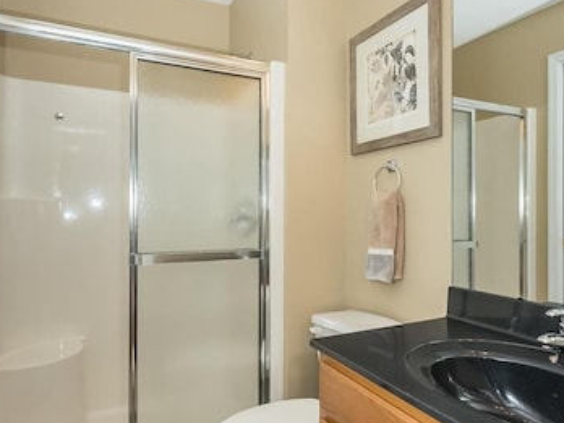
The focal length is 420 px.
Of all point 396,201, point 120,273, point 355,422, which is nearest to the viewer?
point 355,422

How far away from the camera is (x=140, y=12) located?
2.51m

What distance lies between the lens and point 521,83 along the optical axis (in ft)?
4.06

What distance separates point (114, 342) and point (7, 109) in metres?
1.39

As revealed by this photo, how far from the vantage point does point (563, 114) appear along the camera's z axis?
112 centimetres

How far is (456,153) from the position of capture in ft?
4.79

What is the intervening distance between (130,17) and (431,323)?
92.9 inches

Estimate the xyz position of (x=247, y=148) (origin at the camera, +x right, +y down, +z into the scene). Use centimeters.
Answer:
(-17, -31, 204)

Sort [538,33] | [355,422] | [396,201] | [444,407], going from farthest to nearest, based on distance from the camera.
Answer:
[396,201] > [538,33] > [355,422] > [444,407]

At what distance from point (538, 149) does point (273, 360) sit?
1.41 m

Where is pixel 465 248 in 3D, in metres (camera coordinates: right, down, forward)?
(0.64, 0.13, 1.43)

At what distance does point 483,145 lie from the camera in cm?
137

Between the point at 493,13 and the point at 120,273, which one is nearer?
the point at 493,13

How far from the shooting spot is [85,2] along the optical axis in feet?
7.82

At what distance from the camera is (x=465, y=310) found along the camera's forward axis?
54.1 inches

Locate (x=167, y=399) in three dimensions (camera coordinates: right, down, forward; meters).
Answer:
(-0.55, 0.90, 2.02)

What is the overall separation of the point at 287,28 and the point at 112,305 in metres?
1.79

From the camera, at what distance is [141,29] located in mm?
2514

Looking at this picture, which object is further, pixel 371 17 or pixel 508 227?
pixel 371 17

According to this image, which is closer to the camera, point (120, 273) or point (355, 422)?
point (355, 422)

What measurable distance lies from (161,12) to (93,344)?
2.01m

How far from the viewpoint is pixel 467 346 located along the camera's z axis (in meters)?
1.12

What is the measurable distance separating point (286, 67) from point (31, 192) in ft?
5.06
